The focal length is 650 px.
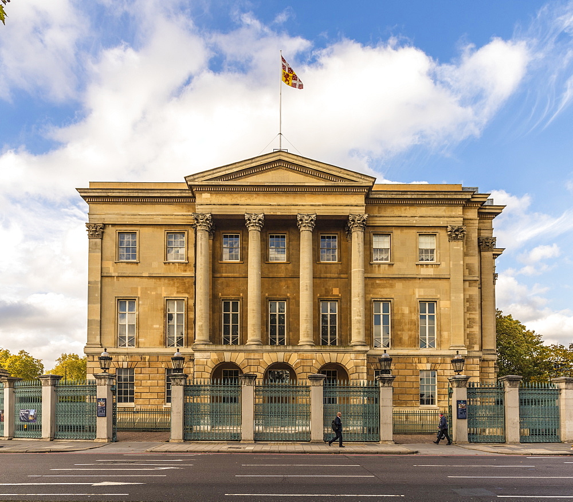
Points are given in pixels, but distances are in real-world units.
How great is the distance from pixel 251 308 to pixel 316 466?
70.5 feet

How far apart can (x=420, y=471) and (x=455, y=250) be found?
2718 centimetres

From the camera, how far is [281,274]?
4578 centimetres

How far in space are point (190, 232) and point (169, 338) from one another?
25.0ft

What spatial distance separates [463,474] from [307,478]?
5.11 metres

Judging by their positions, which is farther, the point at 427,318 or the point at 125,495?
the point at 427,318

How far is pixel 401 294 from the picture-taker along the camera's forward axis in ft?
150

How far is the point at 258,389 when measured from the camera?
32.8 meters

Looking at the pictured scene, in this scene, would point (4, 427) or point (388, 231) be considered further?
point (388, 231)

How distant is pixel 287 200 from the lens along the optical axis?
44438 mm

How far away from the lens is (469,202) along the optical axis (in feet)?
156

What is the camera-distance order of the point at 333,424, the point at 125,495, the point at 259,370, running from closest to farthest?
the point at 125,495 < the point at 333,424 < the point at 259,370

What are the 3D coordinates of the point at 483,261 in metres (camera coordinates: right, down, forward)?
(14.86, 0.80, 48.88)

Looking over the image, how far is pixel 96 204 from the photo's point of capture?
46.5 m

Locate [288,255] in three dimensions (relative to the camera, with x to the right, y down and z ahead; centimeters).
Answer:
(14, 30, 4603)

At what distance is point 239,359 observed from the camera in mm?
42281

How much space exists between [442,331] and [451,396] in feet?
35.6

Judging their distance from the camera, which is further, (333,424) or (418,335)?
(418,335)

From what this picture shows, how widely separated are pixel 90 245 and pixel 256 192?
12.5 m

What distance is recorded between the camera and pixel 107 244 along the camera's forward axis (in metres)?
46.5

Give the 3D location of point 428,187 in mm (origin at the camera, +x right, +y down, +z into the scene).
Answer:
(10253, -4578, 46938)

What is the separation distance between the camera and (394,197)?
152ft

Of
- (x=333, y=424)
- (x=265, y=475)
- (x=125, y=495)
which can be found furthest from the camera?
(x=333, y=424)
